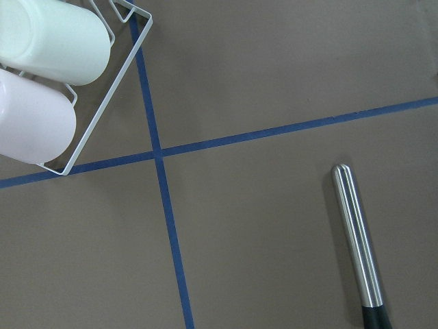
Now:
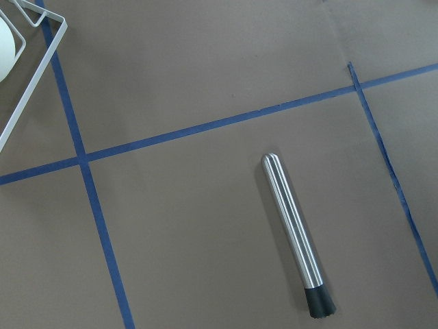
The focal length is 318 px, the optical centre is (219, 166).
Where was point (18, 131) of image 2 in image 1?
[102, 122]
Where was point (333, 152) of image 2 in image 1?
[410, 168]
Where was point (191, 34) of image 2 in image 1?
[272, 33]
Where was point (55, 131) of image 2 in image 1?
[134, 125]
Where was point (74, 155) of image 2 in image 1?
[151, 149]
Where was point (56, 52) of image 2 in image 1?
[141, 48]
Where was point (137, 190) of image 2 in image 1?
[205, 188]
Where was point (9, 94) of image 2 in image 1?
[96, 86]
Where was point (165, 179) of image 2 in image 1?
[232, 180]
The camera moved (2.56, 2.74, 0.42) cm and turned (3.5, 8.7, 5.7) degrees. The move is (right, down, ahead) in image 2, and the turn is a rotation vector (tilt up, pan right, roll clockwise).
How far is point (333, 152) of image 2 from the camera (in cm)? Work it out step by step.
In image 1: (410, 168)
Lens distortion: small
With the camera's turn undone = (410, 168) rotated by (-3.5, -8.7, -5.7) degrees = (350, 171)
Shift in y = 171 - 152 = 19 px
Pixels from centre = 171 - 166 = 5 px
Depth = (focal length * move down - pixels from centre * move ahead) / shift = (318 * 2.74 - 5 * 0.42) / 19 = (871.32 - 2.1) / 19 = 869.22 / 19 = 45.7 cm
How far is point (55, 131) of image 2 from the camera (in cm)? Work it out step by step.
In image 1: (134, 125)
Lens distortion: small
With the camera's turn undone = (134, 125) rotated by (-3.5, -8.7, -5.7) degrees = (77, 154)
Shift in y = 154 - 131 = 23 px
Pixels from centre = 154 - 166 = -12 px
Depth = (focal length * move down - pixels from centre * move ahead) / shift = (318 * 2.74 - (-12) * 0.42) / 23 = (871.32 - (-5.04)) / 23 = 876.36 / 23 = 38.1 cm
